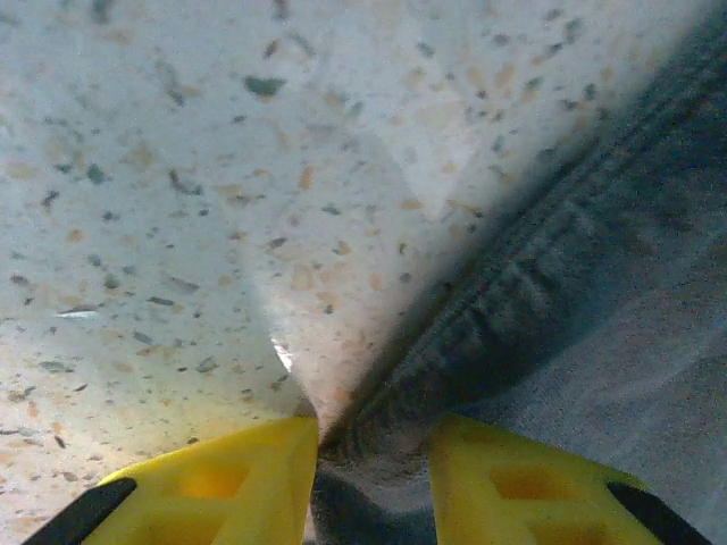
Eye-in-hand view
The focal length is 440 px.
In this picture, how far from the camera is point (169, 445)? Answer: 8.2 cm.
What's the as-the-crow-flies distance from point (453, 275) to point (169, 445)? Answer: 6.1 cm.
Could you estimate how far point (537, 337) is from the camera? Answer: 8.1 cm.
